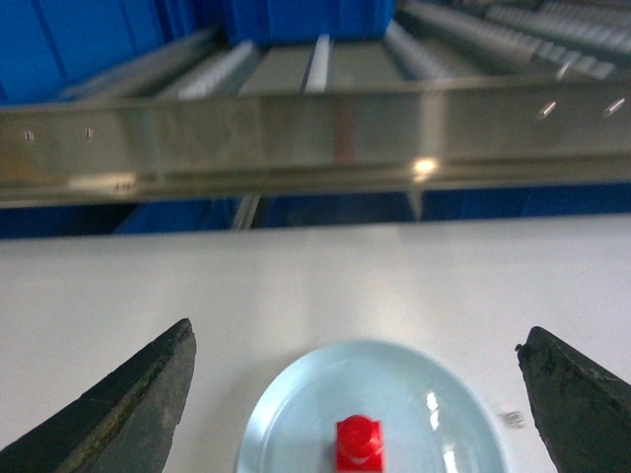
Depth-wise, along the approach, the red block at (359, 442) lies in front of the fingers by 8 centimeters.
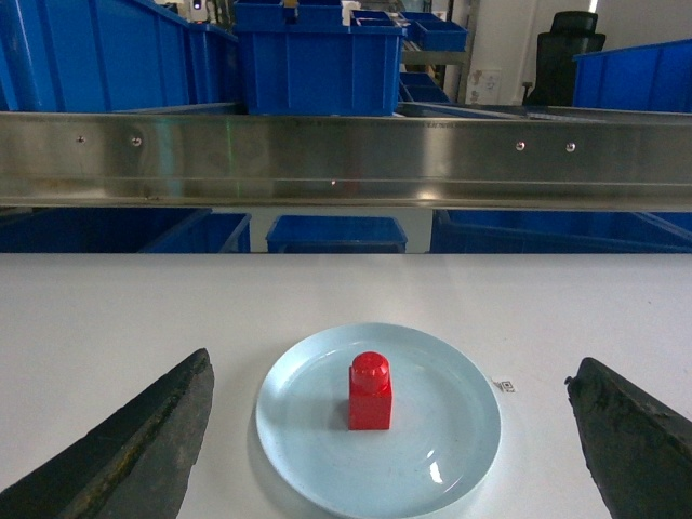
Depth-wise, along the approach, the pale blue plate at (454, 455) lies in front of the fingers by 12 centimeters.
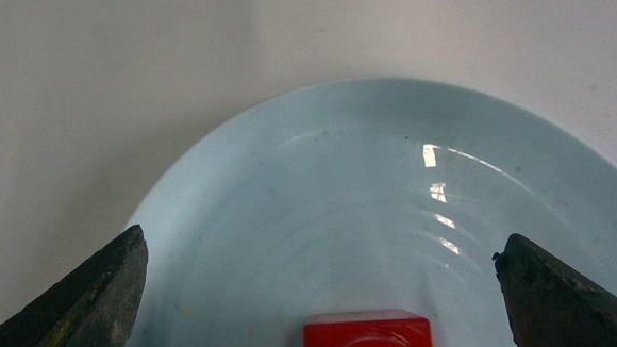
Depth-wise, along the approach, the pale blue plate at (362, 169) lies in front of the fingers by 5 centimeters.
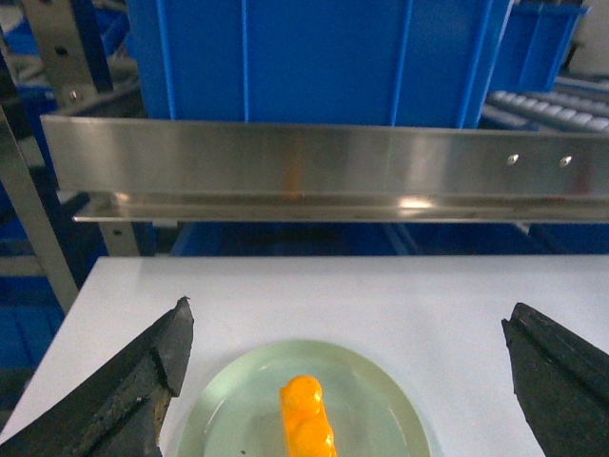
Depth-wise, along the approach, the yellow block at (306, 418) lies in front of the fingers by 8 centimeters.
